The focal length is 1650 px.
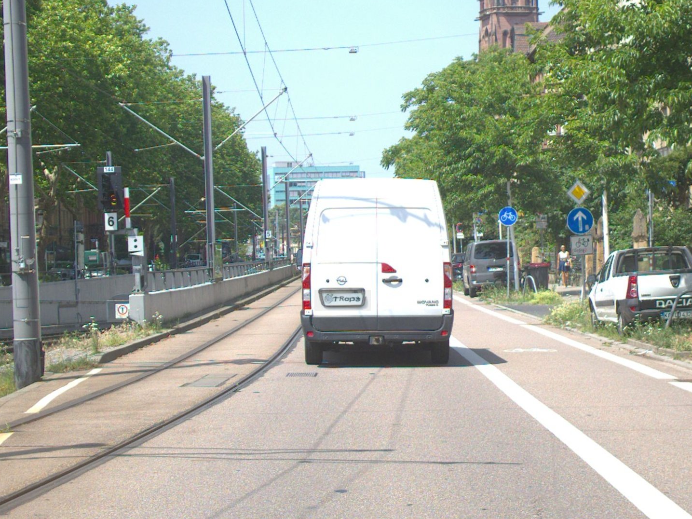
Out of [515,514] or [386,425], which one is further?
[386,425]

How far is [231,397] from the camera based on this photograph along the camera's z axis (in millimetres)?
17888

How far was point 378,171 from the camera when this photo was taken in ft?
67.2

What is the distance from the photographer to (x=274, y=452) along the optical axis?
1272cm

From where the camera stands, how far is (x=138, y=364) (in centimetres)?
2385

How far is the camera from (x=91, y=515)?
9626 millimetres

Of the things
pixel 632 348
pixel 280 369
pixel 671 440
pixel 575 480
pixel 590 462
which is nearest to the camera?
pixel 575 480

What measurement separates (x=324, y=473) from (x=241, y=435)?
8.36ft

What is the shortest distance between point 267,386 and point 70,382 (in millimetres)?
3038

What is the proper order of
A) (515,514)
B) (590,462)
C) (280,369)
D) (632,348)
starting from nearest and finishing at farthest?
(515,514)
(590,462)
(280,369)
(632,348)

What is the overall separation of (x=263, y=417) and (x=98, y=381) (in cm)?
622

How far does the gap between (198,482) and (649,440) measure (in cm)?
421

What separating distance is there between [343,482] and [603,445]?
2.90 metres

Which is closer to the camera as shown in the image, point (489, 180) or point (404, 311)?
point (404, 311)

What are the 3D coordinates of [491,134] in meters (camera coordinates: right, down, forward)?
(4.66, -3.98, 52.77)

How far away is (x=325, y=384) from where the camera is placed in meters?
19.5

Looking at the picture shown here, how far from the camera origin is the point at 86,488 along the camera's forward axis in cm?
1072

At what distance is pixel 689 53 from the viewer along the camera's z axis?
2475 centimetres

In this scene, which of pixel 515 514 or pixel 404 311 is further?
pixel 404 311

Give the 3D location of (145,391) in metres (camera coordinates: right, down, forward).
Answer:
(-2.29, 1.50, 18.92)

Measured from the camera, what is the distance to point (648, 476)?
36.9 feet

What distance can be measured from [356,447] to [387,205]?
341 inches

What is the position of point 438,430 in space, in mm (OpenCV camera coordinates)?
(791, 1455, 14097)
